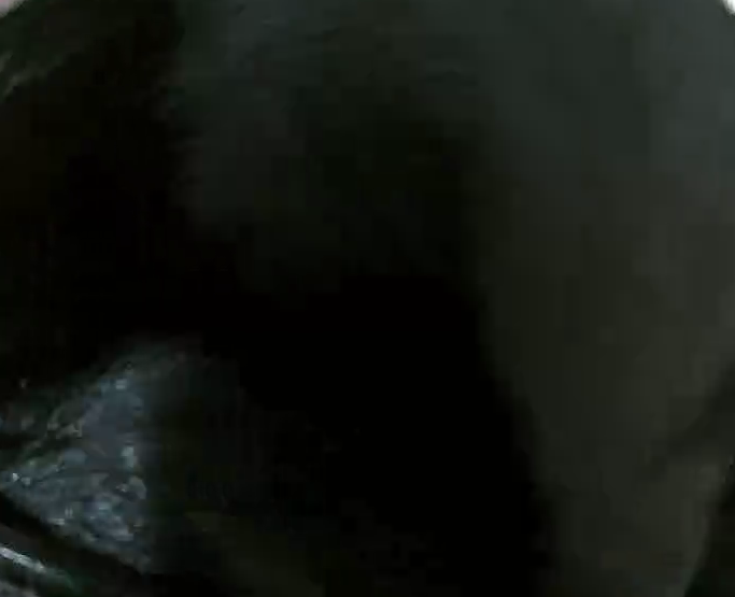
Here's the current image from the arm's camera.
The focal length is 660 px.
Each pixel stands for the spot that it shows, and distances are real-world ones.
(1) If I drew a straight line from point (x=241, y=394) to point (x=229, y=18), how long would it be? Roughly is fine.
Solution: about 0.03 m
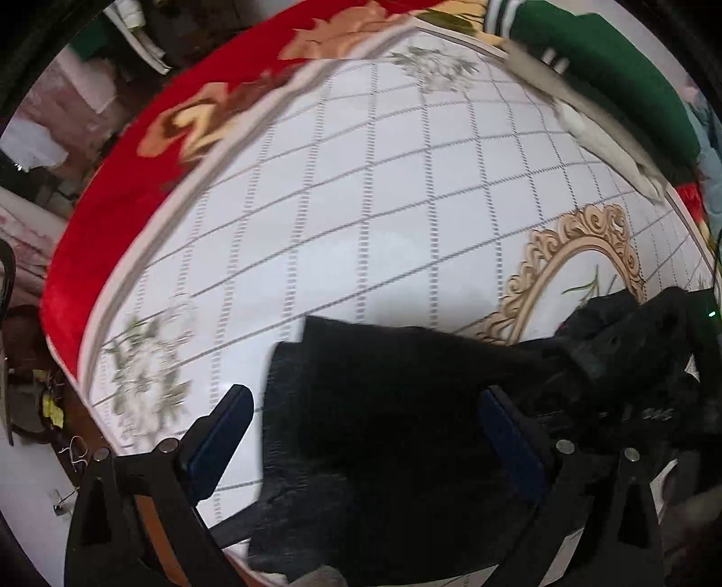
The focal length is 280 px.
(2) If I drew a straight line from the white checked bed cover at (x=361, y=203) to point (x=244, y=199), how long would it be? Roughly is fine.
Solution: about 0.11 m
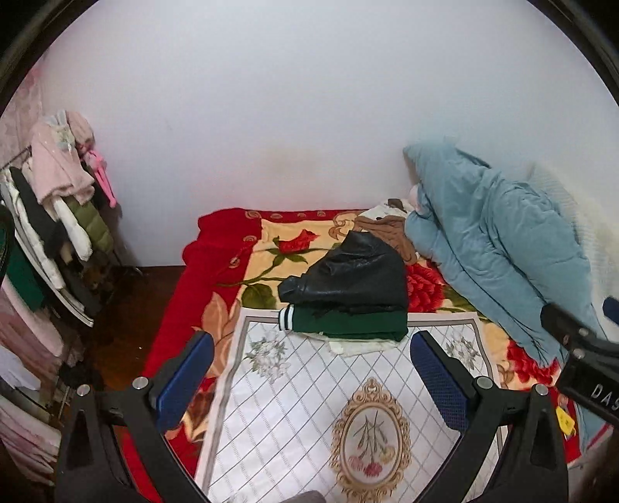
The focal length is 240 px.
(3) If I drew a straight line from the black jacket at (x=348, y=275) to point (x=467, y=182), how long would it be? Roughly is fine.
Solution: about 0.58 m
